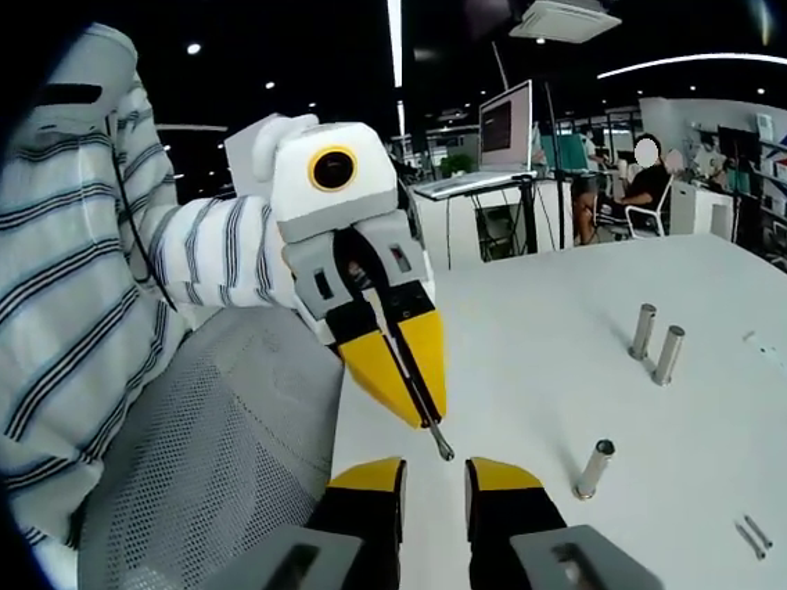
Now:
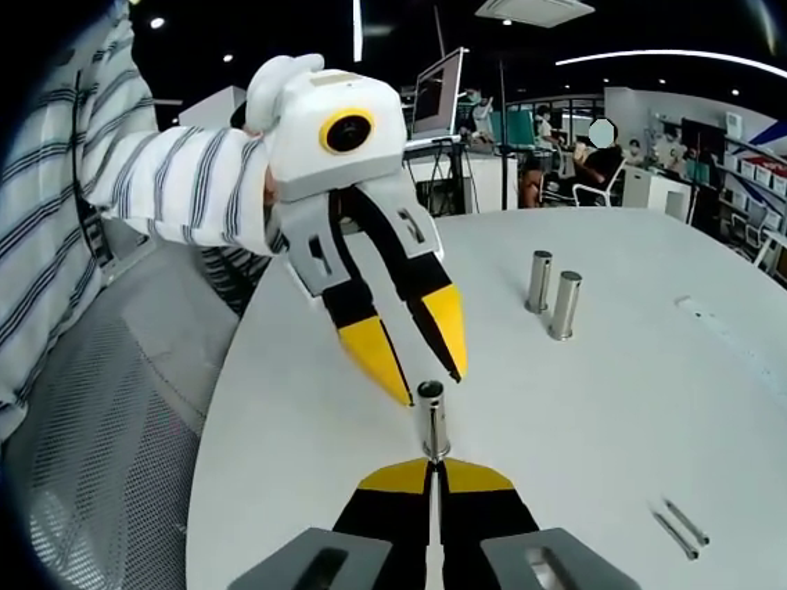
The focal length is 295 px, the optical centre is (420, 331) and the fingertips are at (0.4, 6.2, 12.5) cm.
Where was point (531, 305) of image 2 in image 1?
[635, 352]
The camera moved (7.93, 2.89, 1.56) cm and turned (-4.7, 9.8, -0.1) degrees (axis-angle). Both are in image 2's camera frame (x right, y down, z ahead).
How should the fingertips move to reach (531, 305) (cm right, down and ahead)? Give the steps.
Match in image 1: (635, 352)
Lens distortion: too large to triangulate
Depth by eye ≈ 30.2 cm
Right of the camera ≈ 11.9 cm
Down from the camera ≈ -2.8 cm
From the fingertips = (right, down, depth) − fingertips = (11.9, -2.8, 30.2) − (0.4, 6.2, 12.5) = (11.5, -9.0, 17.7) cm
Would closing now pinch that exact spot? no
